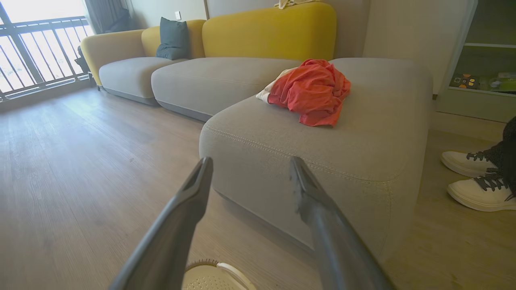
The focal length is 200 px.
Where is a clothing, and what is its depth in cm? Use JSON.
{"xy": [312, 91], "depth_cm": 44.8}
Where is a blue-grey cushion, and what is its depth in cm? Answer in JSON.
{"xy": [173, 38], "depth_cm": 171.6}
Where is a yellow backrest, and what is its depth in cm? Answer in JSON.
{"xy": [266, 30], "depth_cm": 130.1}
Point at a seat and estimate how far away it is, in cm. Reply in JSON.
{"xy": [322, 137], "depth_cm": 42.3}
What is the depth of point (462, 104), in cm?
113.3
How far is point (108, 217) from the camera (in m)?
0.74
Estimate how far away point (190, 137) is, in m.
1.22
